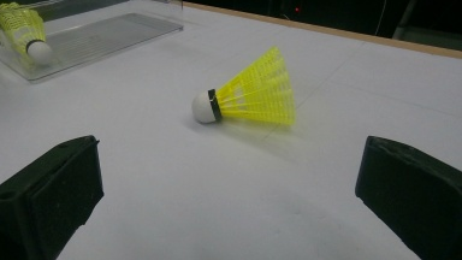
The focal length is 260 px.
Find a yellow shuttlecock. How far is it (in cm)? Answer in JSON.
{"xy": [22, 35], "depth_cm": 27.1}
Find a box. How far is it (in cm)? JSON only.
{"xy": [49, 31], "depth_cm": 28.6}
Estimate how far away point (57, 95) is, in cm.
27.3
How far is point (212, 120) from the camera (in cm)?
22.1
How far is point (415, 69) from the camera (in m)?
0.301
